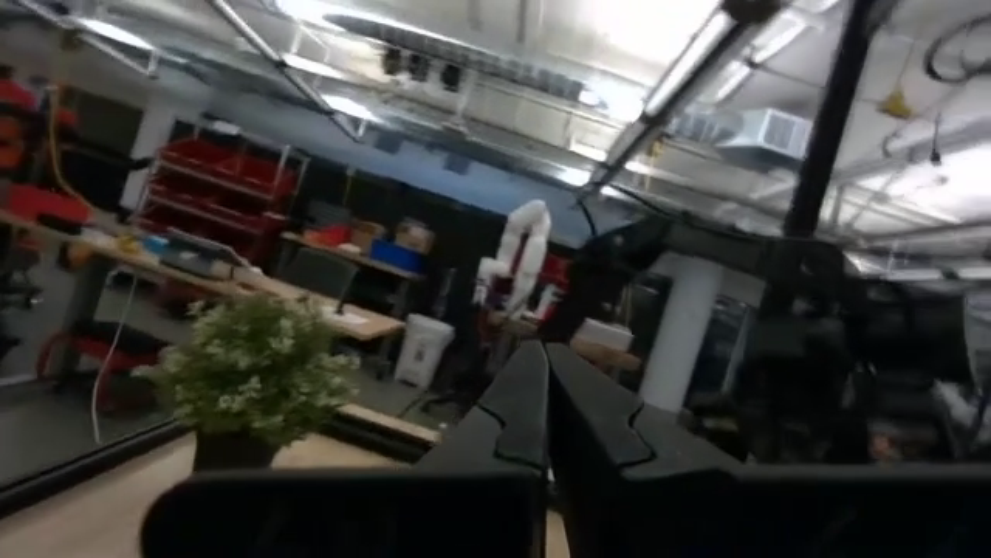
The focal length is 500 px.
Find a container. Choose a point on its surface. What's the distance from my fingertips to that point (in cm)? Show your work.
Where the fingertips would meet: at (545, 372), depth ≈ 11.0 cm
Container: at (428, 338), depth ≈ 499.7 cm
Forward = object depth - fingertip depth = 499.7 - 11.0 = 488.7 cm
Right of the fingertips ≈ -71.5 cm
Down from the fingertips ≈ 51.6 cm
Total distance = √(forward² + right² + down²) = √(488.7² + (-71.5)² + 51.6²) = 496.6 cm
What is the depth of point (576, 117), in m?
5.013
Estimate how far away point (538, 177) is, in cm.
555.8
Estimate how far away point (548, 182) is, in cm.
558.4
